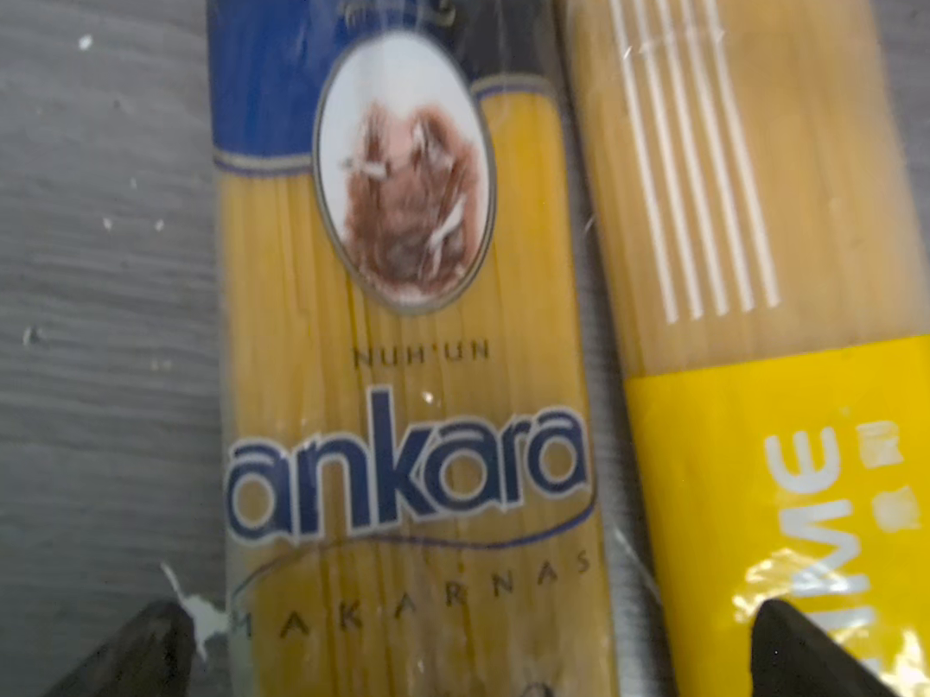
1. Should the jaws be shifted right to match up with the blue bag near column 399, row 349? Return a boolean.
False
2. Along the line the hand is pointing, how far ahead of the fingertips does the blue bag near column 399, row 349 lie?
38mm
